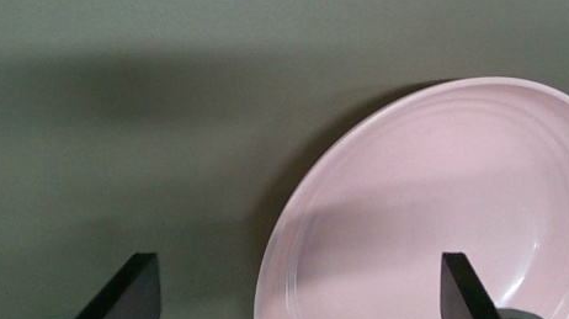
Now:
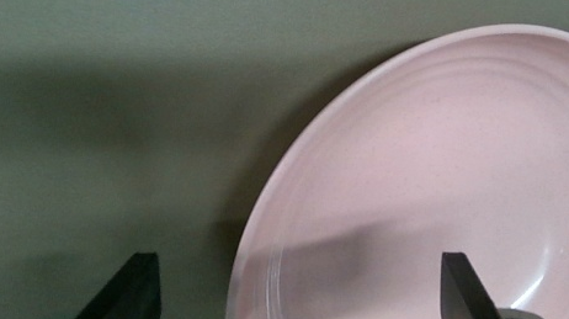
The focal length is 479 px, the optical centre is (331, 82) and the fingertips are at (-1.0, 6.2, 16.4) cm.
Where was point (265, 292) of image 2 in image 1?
[292, 250]
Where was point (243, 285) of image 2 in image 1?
[277, 244]
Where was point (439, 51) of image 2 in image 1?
[434, 95]
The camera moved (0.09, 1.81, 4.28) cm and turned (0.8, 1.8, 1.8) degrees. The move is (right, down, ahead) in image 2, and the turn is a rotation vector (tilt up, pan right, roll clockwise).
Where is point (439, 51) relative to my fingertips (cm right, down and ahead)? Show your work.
Match in image 1: (434, 95)
Lens distortion: small
Without the rotation = (434, 95) rotated by (-0.8, -1.8, -1.8) degrees = (419, 99)
Shift in y = 99 - 51 = 48 px
Pixels from centre = 99 - 82 = 17 px
Depth = (focal length * move down - pixels from centre * move ahead) / shift = (479 * 1.81 - 17 * 4.28) / 48 = (866.99 - 72.76) / 48 = 794.23 / 48 = 16.5 cm
Right of the camera = (x - centre x) * depth / focal length = (439 - 331) * 16.5 / 479 = 3.7 cm
Down from the camera = (y - centre y) * depth / focal length = (51 - 82) * 16.5 / 479 = -1.1 cm
From the fingertips = (right, down, depth) - fingertips = (3.7, -1.1, 16.5) - (-1.0, 6.2, 16.4) = (4.7, -7.3, 0.1) cm
Between the fingers? no
